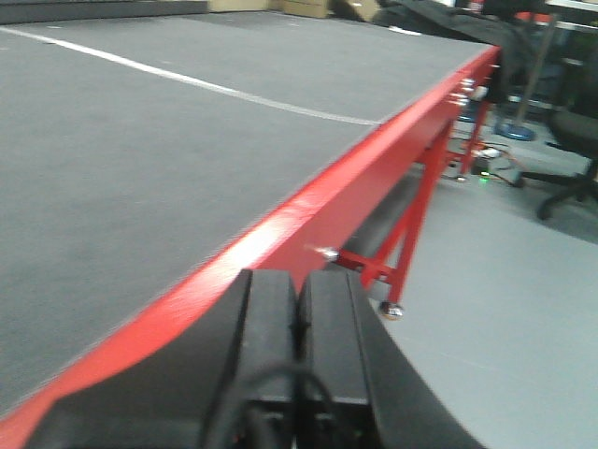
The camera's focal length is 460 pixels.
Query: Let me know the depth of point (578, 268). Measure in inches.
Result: 82.4in or so.
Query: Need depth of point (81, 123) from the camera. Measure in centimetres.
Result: Somewhere near 56.9cm.
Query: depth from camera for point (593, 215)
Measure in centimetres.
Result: About 258.2cm from the camera.
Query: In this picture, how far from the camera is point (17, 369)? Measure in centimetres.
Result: Maybe 25.0cm.
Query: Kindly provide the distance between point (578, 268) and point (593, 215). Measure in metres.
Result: 0.665m
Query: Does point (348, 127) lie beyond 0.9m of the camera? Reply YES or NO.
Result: NO
